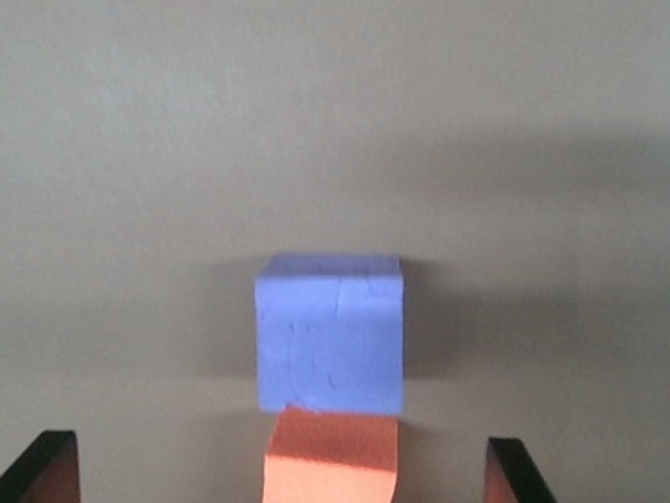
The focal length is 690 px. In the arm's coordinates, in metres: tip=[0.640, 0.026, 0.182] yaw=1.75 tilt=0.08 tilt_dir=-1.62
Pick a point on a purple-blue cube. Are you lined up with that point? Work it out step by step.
Purple-blue cube: pixel (330, 309)
Going straight down, the gripper lands at: (326, 341)
Gap right in the image: about 0.001 m
Gap up in the image: about 0.013 m
Image right, in the arm's axes = (cos(yaw), sin(yaw)) = (cos(1.75), sin(1.75)) = (-0.178, 0.984)
Image up, in the arm's axes = (-sin(yaw), cos(yaw)) = (-0.984, -0.178)
Move = gap right * image right + gap up * image up = 0.001 * (-0.178, 0.984) + 0.013 * (-0.984, -0.178) = (-0.013, -0.001) m
New position = tip + move = (0.640, 0.026) + (-0.013, -0.001) = (0.627, 0.025) m
Distance to move = sqrt((-0.013)^2 + (-0.001)^2) = 0.013 m
Lined up (within 0.02 m)? 0.013 < 0.02, so yes
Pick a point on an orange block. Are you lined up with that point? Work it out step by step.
Orange block: pixel (330, 461)
Going straight down, the gripper lands at: (326, 341)
Gap right in the image: about 0.001 m
Gap up in the image: about -0.053 m
Image right, in the arm's axes = (cos(yaw), sin(yaw)) = (cos(1.75), sin(1.75)) = (-0.178, 0.984)
Image up, in the arm's axes = (-sin(yaw), cos(yaw)) = (-0.984, -0.178)
Move = gap right * image right + gap up * image up = 0.001 * (-0.178, 0.984) + (-0.053) * (-0.984, -0.178) = (0.052, 0.010) m
New position = tip + move = (0.640, 0.026) + (0.052, 0.010) = (0.692, 0.036) m
Distance to move = sqrt(0.052^2 + 0.010^2) = 0.053 m
Lined up (within 0.02 m)? 0.053 >= 0.02, so no
